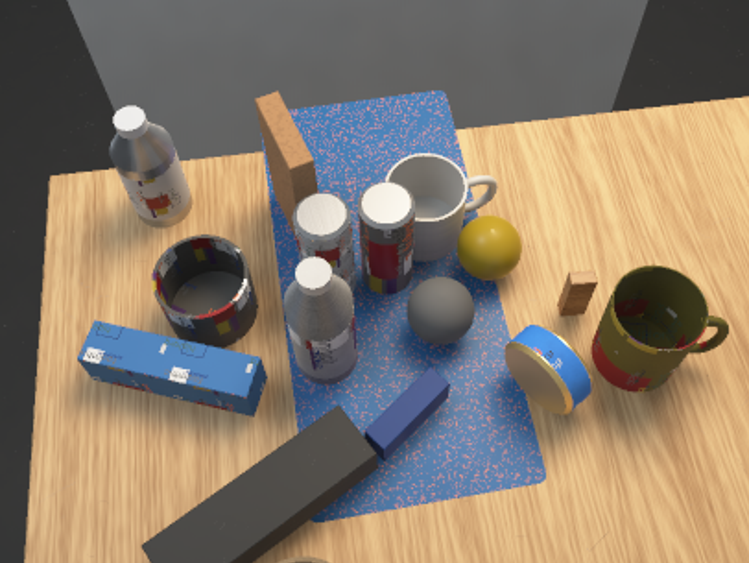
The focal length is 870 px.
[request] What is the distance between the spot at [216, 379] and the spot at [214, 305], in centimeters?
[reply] around 11.1 centimetres
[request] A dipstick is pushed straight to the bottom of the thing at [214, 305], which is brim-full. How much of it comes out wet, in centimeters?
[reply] around 6.6 centimetres
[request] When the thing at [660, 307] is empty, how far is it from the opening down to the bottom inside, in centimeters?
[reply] around 10.0 centimetres
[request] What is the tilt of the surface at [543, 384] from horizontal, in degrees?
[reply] around 90°
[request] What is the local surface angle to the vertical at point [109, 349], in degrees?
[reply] around 90°
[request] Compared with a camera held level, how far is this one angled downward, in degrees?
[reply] around 61°
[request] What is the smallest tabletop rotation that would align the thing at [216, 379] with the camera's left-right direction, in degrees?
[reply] around 14°
